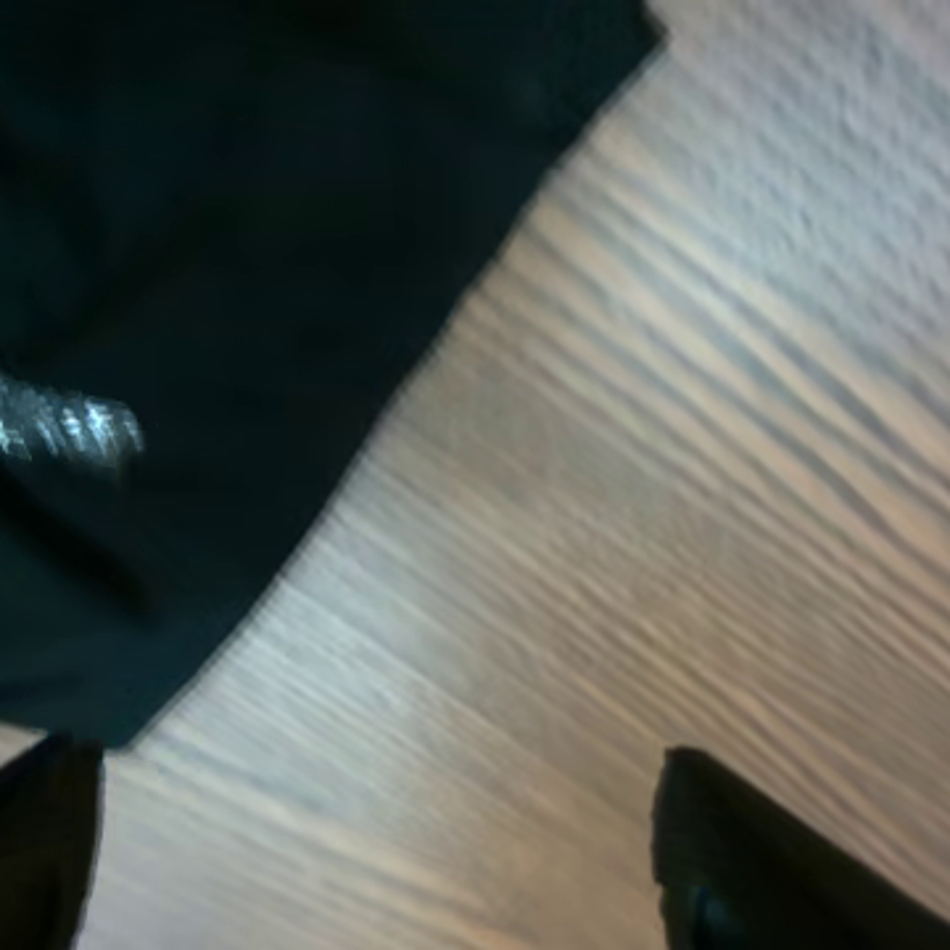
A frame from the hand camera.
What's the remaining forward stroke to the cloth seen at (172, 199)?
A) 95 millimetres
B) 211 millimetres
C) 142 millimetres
A)

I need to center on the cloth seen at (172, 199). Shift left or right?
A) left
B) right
A)

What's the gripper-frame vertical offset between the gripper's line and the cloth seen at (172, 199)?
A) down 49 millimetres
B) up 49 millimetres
B)

